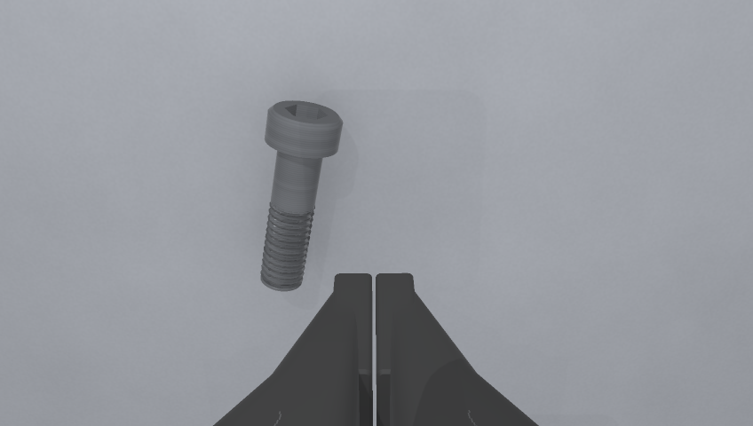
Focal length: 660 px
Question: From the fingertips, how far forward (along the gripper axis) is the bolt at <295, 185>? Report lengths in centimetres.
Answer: 2.2

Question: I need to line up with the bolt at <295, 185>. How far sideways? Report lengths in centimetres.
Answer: 1.6 to the left

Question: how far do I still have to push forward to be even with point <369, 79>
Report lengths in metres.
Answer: 0.035

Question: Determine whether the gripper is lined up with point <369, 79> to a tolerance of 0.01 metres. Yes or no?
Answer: No

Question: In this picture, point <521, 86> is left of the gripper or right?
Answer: right

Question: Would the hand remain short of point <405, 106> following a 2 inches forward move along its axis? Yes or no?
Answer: No

